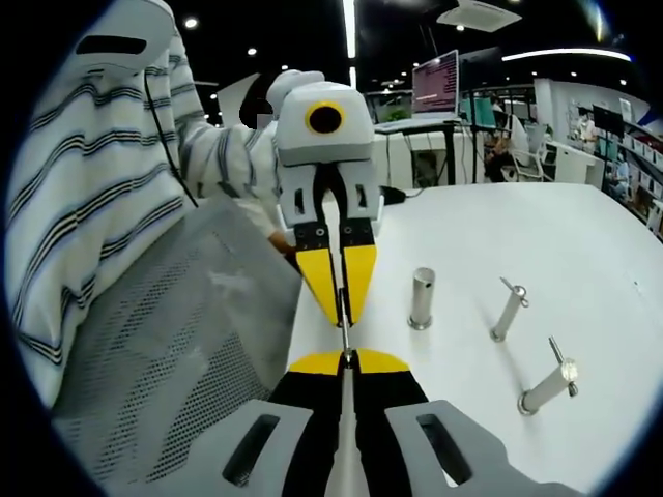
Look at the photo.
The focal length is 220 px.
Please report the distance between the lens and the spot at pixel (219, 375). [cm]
15.8 centimetres
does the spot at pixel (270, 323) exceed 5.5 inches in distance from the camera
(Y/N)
Y
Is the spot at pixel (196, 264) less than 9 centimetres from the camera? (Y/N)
N
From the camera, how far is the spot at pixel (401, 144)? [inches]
66.6 inches
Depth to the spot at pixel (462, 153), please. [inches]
63.5 inches
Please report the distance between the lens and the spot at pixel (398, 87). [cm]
392.7 centimetres
